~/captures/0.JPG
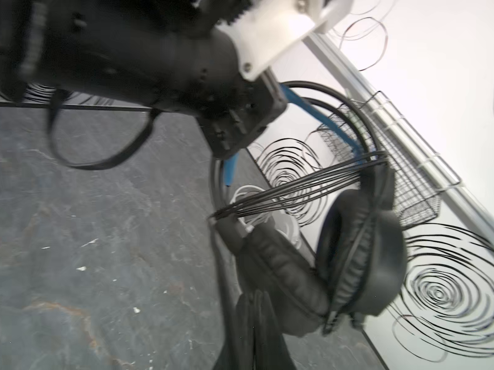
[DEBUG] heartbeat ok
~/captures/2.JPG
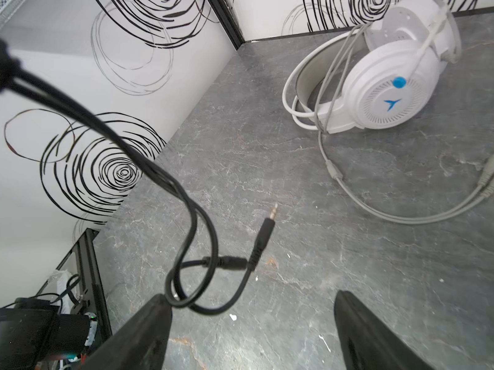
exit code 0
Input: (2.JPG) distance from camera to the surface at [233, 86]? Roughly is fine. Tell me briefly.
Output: It's 558 mm away.
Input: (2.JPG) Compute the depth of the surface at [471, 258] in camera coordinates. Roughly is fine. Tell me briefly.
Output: I'd estimate 181 mm.
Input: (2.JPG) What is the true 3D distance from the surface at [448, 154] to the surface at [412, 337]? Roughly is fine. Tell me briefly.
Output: The distance is about 183 mm.
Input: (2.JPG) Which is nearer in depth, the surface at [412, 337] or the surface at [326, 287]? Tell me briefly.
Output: The surface at [412, 337], by the look of it.
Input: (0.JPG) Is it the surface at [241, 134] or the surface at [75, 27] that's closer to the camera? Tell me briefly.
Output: The surface at [75, 27] is the nearer one.
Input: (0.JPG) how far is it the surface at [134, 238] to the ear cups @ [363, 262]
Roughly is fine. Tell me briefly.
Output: Approximately 433 mm.
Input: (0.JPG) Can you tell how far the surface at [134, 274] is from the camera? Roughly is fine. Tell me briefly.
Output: Its depth is about 407 mm.
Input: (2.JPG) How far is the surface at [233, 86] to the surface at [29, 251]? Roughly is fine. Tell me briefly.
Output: My estimate is 676 mm.
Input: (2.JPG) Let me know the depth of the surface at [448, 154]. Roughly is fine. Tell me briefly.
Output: Looks like 225 mm.
